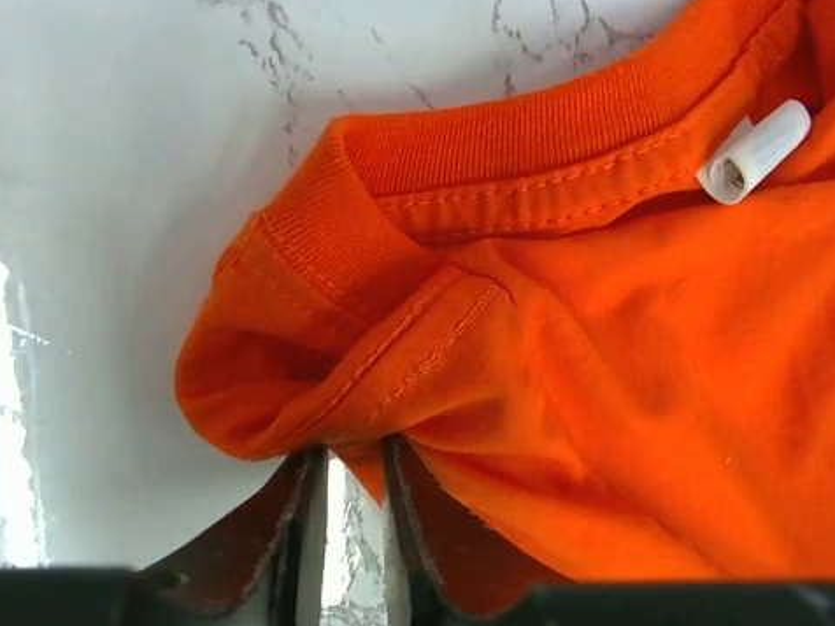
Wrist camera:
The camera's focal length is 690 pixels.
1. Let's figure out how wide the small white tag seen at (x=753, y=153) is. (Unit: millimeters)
Just about 11 millimeters.
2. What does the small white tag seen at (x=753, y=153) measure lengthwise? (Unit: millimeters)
Estimated 25 millimeters.
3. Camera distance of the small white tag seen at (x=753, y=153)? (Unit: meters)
Depth: 0.137 meters.
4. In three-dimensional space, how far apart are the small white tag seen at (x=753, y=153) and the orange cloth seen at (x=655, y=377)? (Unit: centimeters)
Around 5.1 centimeters, point to point.
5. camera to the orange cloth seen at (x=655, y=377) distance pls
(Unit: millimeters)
Roughly 156 millimeters.
